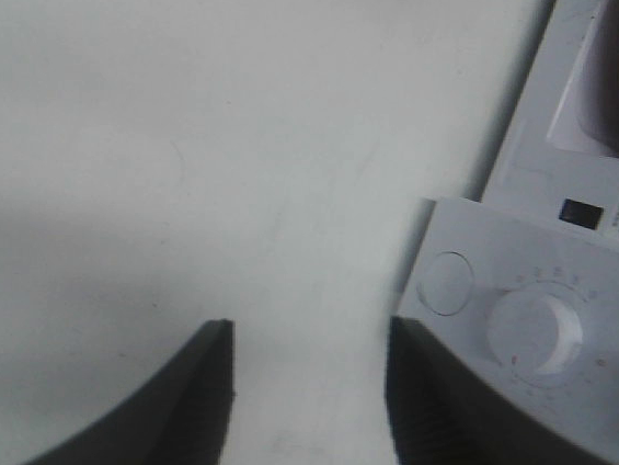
Check: the surface at (277, 84) nearer than 100 millimeters to camera? (Y/N)
N

Depth of the surface at (152, 149) minus depth of the surface at (138, 442)? Use mm.
179 millimeters more distance.

Tell me the distance from the camera to the surface at (535, 299). Use mm.
Its depth is about 247 millimeters.

Estimate the real-world distance between the dial at (536, 331) and the surface at (138, 442). Use mm.
210 millimeters or so.

Between the surface at (277, 84) and the surface at (152, 149), what's the distance? Use mm.
Around 70 millimeters, point to point.

Depth check: which is nearer the camera, the surface at (70, 280) or the surface at (13, 58)?
the surface at (13, 58)

In terms of distance to the camera, which is greater: the dial at (536, 331) or the surface at (488, 353)?
My answer is the surface at (488, 353).

Based on this photo, what's the distance between the surface at (535, 299) and the surface at (13, 58)? Use mm.
My estimate is 241 millimeters.

